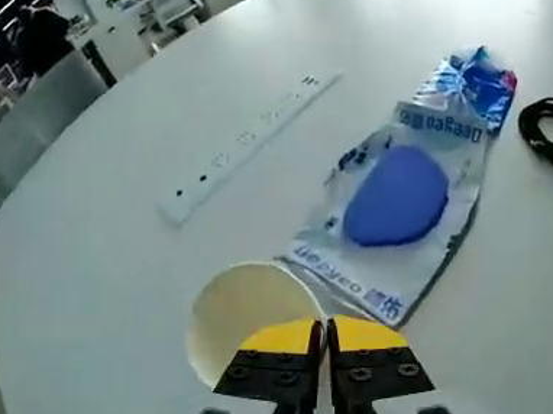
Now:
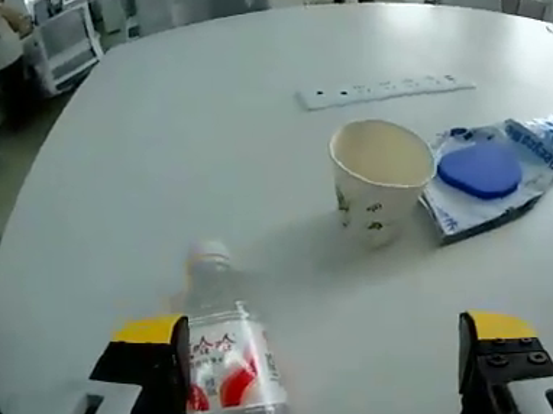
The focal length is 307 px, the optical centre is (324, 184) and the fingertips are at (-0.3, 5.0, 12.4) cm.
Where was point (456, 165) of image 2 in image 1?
[368, 214]
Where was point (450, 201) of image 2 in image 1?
[380, 271]
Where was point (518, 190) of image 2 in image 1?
[451, 199]
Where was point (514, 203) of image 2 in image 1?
[455, 227]
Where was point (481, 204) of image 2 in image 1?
[417, 251]
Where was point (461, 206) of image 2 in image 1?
[394, 270]
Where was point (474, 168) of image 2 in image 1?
[389, 205]
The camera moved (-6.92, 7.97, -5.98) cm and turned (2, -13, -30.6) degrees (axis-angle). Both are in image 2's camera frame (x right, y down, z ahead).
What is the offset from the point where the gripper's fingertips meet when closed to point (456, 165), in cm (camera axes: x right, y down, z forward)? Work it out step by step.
In image 1: (368, 214)
Lens distortion: small
With the camera's turn undone = (368, 214) rotated by (-2, 13, 30.6) degrees = (413, 264)
Disparity in y = 264 − 165 = 99 px
Pixels from centre = 264 − 184 = 80 px
Depth = (focal length × move down − pixels from centre × move ahead) / disparity = (307 × 7.97 − 80 × (-5.98)) / 99 = (2446.79 − (-478.4)) / 99 = 2925.19 / 99 = 29.5 cm
Right of the camera ≈ 13.7 cm
Down from the camera ≈ -1.9 cm
From the fingertips = (right, down, depth) − fingertips = (13.7, -1.9, 29.5) − (-0.3, 5.0, 12.4) = (14.0, -6.9, 17.1) cm
Would the fingertips close on that exact spot? no
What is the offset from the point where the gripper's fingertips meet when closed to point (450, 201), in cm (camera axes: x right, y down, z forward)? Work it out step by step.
In image 1: (380, 271)
Lens distortion: small
With the camera's turn undone = (380, 271) rotated by (-2, 13, 30.6) degrees = (394, 323)
Disparity in y = 323 − 201 = 122 px
Pixels from centre = 323 − 184 = 139 px
Depth = (focal length × move down − pixels from centre × move ahead) / disparity = (307 × 7.97 − 139 × (-5.98)) / 122 = (2446.79 − (-831.22)) / 122 = 3278.01 / 122 = 26.9 cm
Right of the camera ≈ 11.8 cm
Down from the camera ≈ 1.7 cm
From the fingertips = (right, down, depth) − fingertips = (11.8, 1.7, 26.9) − (-0.3, 5.0, 12.4) = (12.1, -3.3, 14.5) cm
Would the fingertips close on that exact spot? no
